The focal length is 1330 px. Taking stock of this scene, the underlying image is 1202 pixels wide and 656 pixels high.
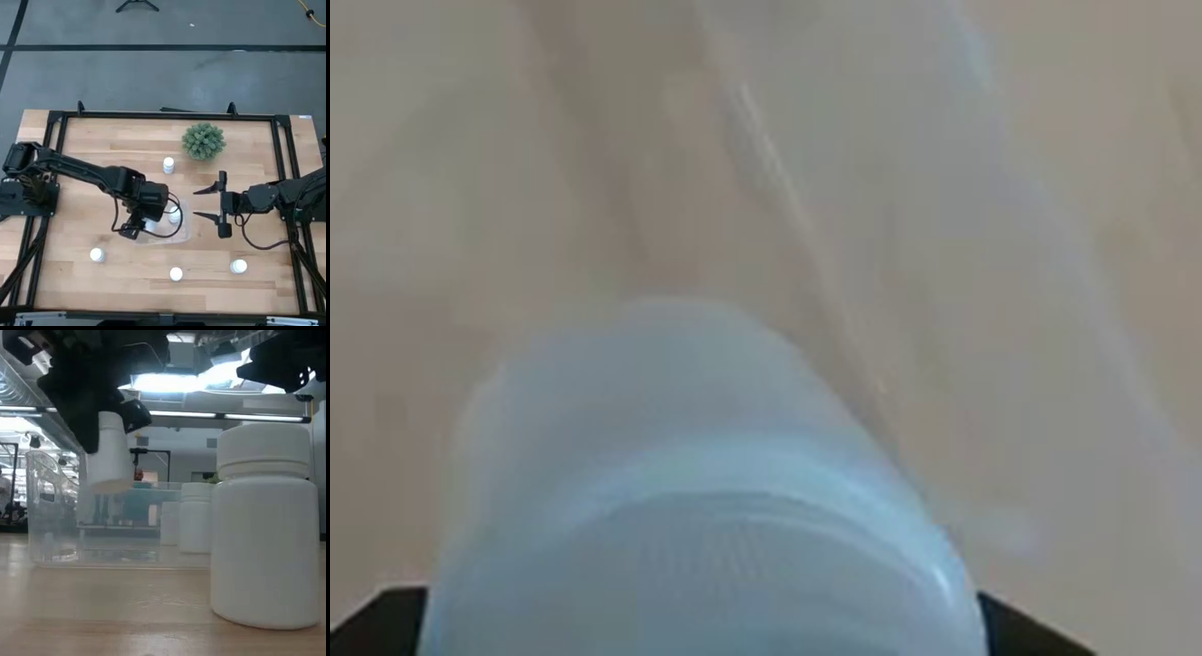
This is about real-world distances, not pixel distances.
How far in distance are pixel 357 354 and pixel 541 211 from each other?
0.120 ft

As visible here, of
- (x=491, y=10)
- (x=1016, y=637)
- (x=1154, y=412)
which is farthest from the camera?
(x=1154, y=412)

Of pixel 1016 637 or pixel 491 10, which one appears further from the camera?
pixel 491 10

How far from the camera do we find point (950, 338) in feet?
0.743

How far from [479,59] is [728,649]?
15.4 cm

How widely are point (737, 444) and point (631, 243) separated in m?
0.125

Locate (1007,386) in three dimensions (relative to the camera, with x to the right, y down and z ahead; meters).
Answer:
(0.038, 0.010, 0.229)

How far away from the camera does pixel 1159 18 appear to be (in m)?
0.239

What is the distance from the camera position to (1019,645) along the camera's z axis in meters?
0.096

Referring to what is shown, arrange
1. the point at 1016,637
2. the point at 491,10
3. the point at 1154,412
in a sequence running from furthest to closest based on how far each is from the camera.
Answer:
the point at 1154,412, the point at 491,10, the point at 1016,637

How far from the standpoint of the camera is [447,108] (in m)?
0.203

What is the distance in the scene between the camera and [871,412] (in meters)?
0.222

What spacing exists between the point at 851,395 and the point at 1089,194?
0.173 feet

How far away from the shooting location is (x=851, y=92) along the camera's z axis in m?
0.223

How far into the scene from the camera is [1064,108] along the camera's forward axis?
23.4 cm

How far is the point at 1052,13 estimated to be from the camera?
234 millimetres

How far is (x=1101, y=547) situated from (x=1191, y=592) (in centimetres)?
1.8

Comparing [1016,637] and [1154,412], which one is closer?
[1016,637]

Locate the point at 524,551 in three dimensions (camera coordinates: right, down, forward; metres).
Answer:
(-0.015, 0.014, 0.083)

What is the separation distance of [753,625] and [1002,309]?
166 millimetres

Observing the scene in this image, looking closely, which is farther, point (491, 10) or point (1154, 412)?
point (1154, 412)

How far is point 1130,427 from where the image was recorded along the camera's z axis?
0.773 ft

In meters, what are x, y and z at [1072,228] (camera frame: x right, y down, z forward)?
(0.049, -0.016, 0.234)
